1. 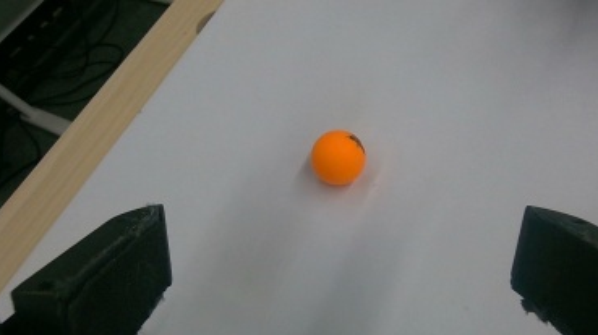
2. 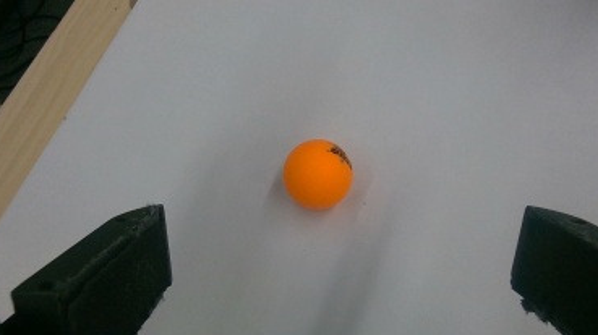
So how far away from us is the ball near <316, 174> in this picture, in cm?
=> 19cm.
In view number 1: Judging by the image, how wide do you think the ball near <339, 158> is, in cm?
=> 4cm.
